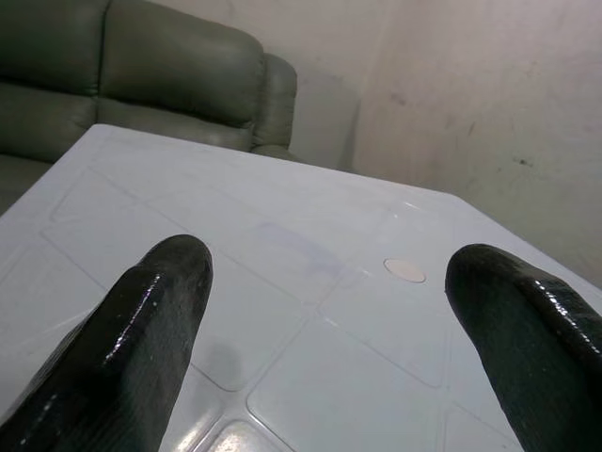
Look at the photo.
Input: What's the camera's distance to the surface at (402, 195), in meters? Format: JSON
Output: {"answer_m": 0.749}
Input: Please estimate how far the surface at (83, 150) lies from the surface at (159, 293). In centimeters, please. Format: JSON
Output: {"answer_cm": 49.5}
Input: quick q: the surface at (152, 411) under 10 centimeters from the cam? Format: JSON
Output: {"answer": true}
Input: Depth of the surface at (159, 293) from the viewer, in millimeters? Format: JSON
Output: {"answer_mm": 69}
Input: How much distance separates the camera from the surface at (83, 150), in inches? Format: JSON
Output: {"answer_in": 18.8}
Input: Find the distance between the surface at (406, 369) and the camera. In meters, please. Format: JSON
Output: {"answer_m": 0.272}
